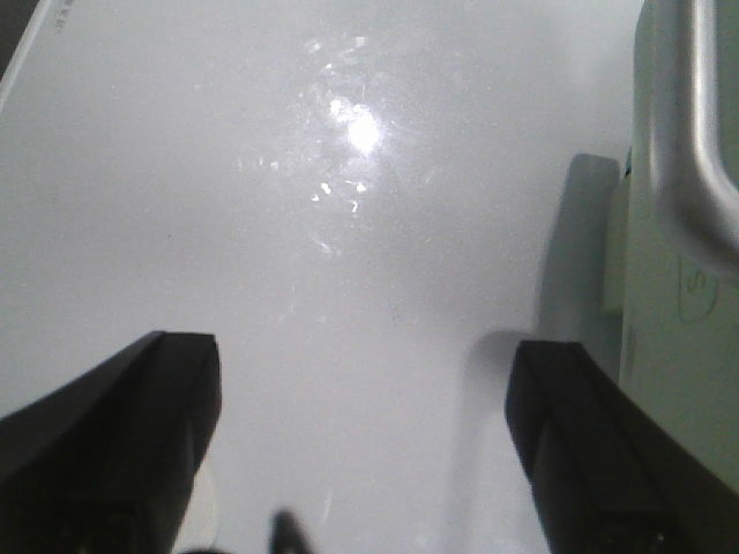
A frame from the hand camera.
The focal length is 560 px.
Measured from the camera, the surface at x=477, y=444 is 339 mm away.
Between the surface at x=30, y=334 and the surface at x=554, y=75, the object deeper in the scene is the surface at x=554, y=75.
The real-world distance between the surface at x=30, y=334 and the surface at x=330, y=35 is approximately 276 mm.
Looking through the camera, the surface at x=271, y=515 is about 319 mm away.
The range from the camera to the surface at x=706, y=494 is 72 mm.
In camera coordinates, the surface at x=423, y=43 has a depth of 415 mm.
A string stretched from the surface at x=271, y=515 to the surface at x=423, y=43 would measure 328 mm.
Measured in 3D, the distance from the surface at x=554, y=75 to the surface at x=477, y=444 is 267 mm.
